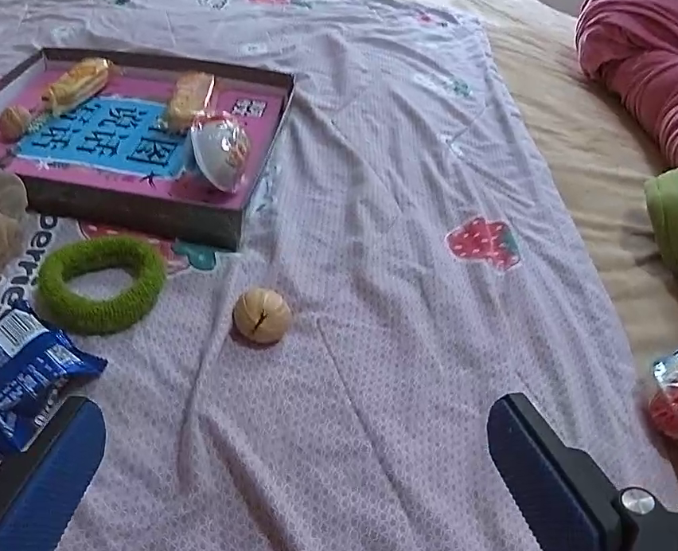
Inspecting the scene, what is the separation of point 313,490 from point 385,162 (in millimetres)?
305

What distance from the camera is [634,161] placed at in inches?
23.34

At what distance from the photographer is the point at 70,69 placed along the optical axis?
462 mm

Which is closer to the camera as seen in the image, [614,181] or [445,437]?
[445,437]

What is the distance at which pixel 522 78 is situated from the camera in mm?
700

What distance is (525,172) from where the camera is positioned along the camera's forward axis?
1.550 feet

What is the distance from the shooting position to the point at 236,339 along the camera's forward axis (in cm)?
27.3

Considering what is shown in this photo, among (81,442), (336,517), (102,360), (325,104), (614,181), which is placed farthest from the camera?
(614,181)

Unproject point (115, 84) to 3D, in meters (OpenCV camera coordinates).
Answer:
(-0.238, -0.207, 0.458)

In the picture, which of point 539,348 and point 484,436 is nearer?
point 484,436

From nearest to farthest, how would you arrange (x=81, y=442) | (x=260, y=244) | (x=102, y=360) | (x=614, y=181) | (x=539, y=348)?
(x=81, y=442) → (x=102, y=360) → (x=539, y=348) → (x=260, y=244) → (x=614, y=181)

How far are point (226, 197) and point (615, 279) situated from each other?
348 millimetres

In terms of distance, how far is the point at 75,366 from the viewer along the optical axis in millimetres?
216

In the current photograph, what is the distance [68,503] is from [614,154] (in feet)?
2.298

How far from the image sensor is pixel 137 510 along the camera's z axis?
19.0 cm

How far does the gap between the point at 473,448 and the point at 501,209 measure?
0.240 m

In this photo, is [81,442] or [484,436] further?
[484,436]

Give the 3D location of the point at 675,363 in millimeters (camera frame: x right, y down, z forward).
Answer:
(239, 63, 282)

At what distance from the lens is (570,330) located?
0.327 metres

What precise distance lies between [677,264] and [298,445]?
405mm

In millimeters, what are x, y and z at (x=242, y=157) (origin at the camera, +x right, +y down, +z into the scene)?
(-70, -86, 343)

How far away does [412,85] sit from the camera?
1.840 ft

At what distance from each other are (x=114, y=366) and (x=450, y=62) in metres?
0.607
